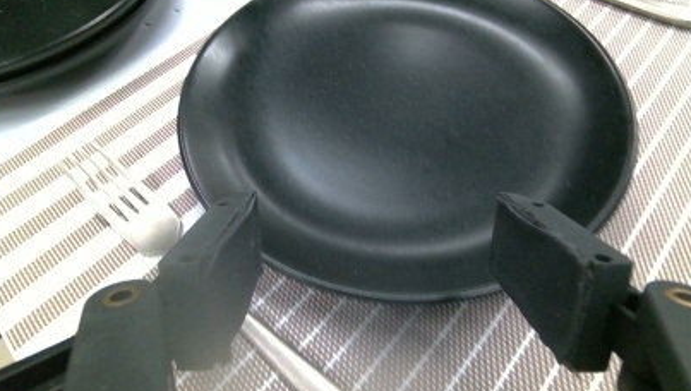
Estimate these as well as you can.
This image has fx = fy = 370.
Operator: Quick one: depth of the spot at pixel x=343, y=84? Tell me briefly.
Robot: From the lens, the spot at pixel x=343, y=84 is about 8.1 in away.
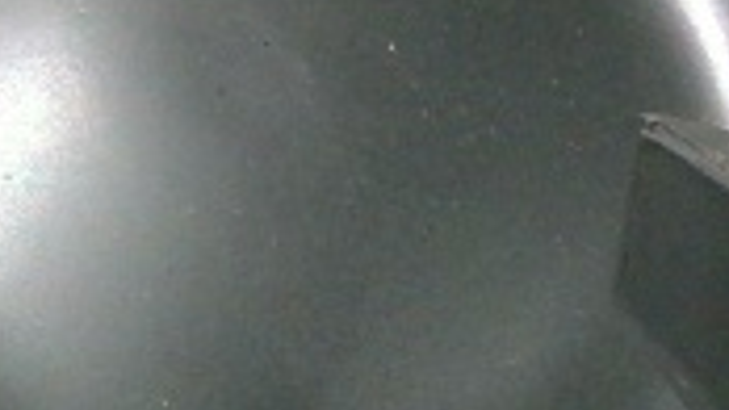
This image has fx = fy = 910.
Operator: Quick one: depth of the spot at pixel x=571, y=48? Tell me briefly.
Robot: From the lens, the spot at pixel x=571, y=48 is about 7.2 in away.
